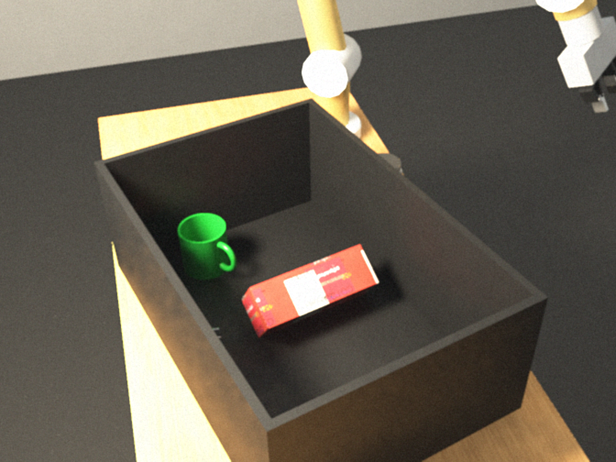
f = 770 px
Q: For this photo, is the surface at (592, 404) or the box @ (309, 291) closer to the camera?
(A) the surface at (592, 404)
(B) the box @ (309, 291)
A: (B) the box @ (309, 291)
Q: Along the viewing direction, how far away is the surface at (57, 252)?
(A) 283 cm
(B) 820 cm
(C) 482 cm
(D) 1395 cm
A: (A) 283 cm
Q: For my depth test, please say which of the surface at (365, 128) and the surface at (268, 312) is the farther object.
(A) the surface at (268, 312)
(B) the surface at (365, 128)
A: (B) the surface at (365, 128)
Q: Calculate the distance from the surface at (592, 404) to the mug @ (206, 253).
(A) 92 cm
(B) 147 cm
A: (B) 147 cm
Q: i need the depth for the mug @ (206, 253)
(A) 72 cm
(B) 230 cm
(C) 40 cm
(D) 129 cm
A: (D) 129 cm
Q: does the surface at (353, 196) sit further than 200 cm away from the lens
(A) No
(B) Yes
A: (A) No
Q: Which is nearer in depth, the surface at (195, 300) or the surface at (313, 88)?
(A) the surface at (195, 300)
(B) the surface at (313, 88)
A: (A) the surface at (195, 300)
Q: What's the 3D distance the surface at (57, 252) to the box @ (309, 291)?
(A) 113 cm
(B) 188 cm
A: (B) 188 cm
